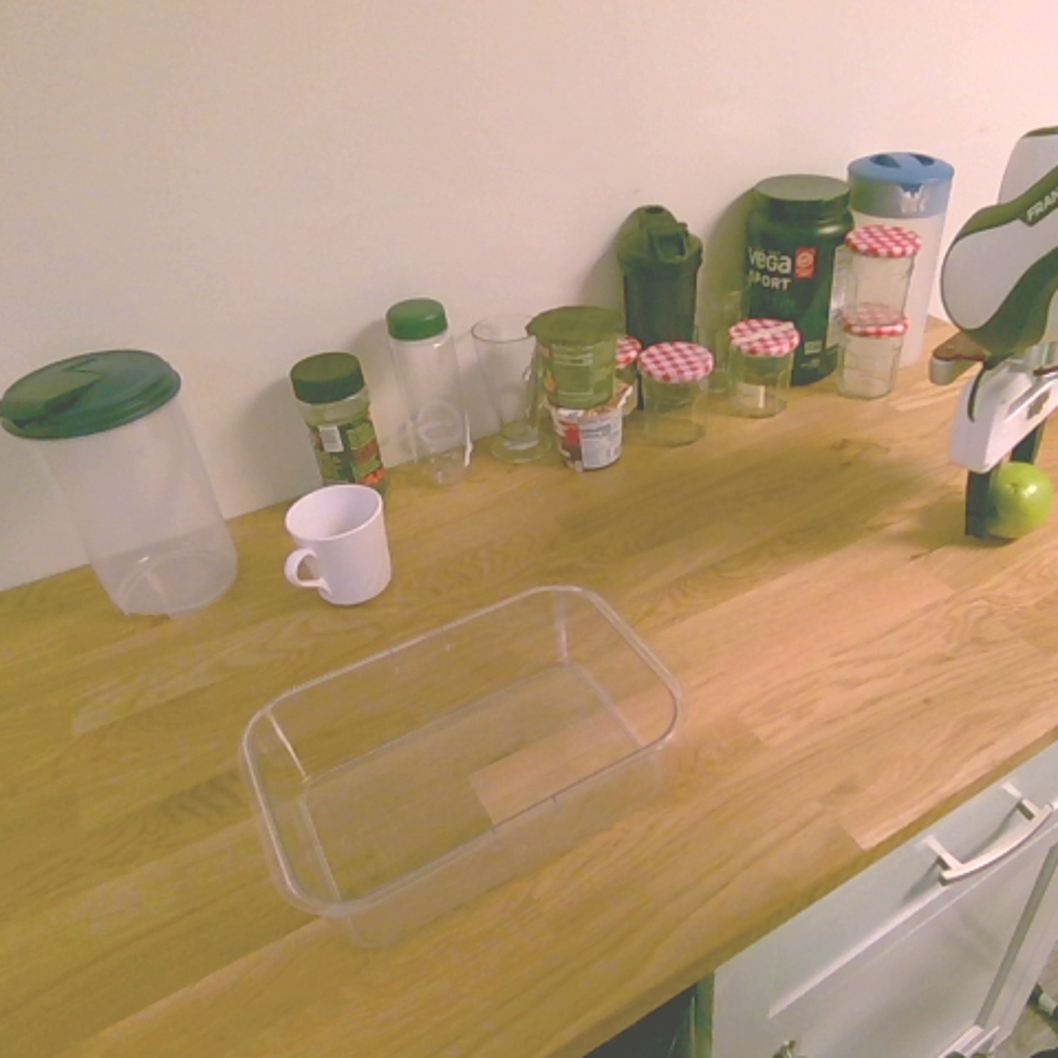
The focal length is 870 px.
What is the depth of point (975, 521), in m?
0.792
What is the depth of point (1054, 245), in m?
0.518
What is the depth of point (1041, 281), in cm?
53.5
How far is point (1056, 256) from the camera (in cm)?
51.8
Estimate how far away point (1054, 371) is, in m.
0.718
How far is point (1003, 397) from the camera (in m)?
0.684
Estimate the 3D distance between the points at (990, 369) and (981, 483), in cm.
12.2
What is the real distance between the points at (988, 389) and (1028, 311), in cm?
13.8
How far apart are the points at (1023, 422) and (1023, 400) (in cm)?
2.1
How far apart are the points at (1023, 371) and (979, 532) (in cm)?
16.1
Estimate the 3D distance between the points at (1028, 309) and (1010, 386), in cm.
14.4
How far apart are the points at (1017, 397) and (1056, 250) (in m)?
0.208
